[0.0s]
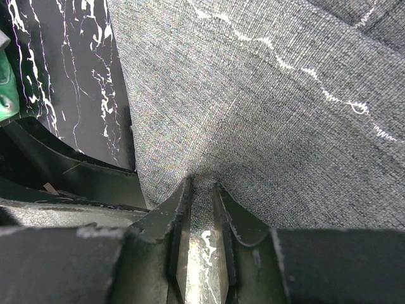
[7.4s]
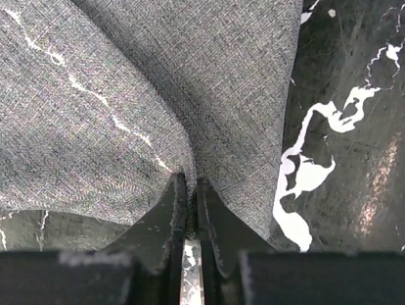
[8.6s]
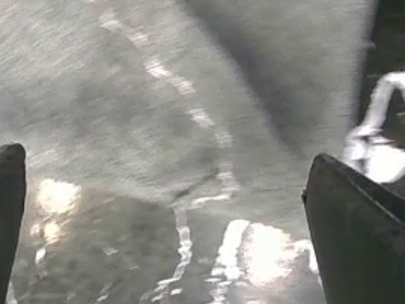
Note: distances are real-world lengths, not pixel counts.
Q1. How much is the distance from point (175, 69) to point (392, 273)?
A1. I get 13.2 centimeters.

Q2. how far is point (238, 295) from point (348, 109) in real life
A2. Roughly 8.6 centimeters.

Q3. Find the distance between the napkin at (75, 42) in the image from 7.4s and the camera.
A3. Roughly 14.6 centimeters from the viewpoint.

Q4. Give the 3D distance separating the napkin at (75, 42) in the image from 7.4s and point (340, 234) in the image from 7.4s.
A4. 14.3 centimeters

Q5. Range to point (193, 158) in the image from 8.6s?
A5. The camera is 21.3 centimeters from point (193, 158) in the image from 8.6s.

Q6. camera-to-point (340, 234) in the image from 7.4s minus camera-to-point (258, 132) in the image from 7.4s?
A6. About 2.5 centimeters further away.

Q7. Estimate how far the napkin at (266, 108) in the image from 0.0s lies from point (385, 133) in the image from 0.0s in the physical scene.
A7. The distance is about 4.8 centimeters.

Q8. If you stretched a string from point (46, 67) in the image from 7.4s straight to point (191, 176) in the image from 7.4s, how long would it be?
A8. 7.3 centimeters or so.

